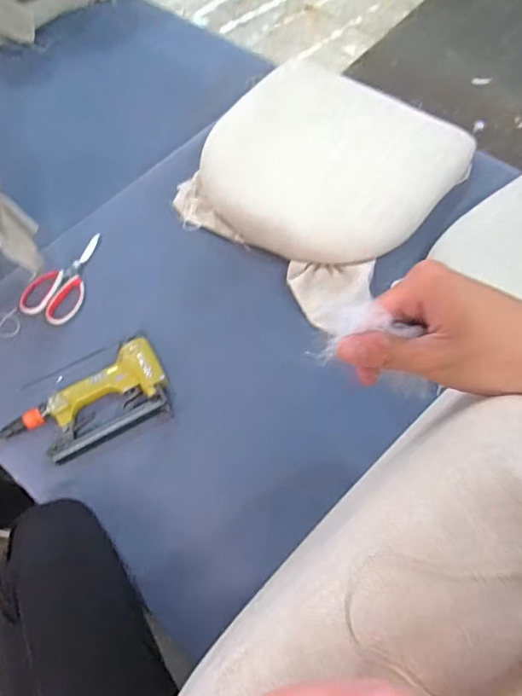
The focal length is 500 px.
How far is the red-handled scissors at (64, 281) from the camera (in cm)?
87.3
